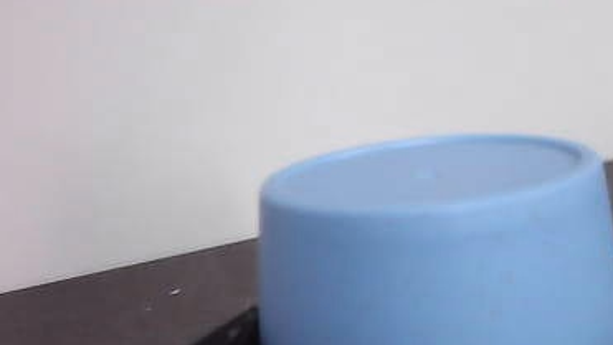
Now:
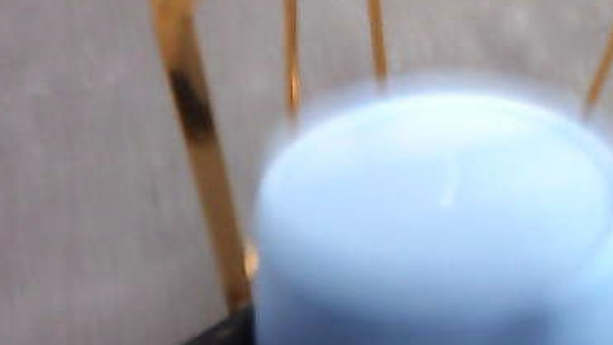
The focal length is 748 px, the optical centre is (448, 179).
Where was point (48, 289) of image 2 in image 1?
out of view
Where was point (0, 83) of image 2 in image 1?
out of view
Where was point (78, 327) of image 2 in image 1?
out of view
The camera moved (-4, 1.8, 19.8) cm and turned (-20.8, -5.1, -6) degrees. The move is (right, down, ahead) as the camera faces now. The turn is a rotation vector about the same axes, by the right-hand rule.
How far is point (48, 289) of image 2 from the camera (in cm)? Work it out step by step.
In image 1: out of view, so can't triangulate
Depth by eye: about 26.8 cm
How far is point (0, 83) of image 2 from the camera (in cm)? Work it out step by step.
In image 1: out of view, so can't triangulate
Depth by eye: about 33.8 cm
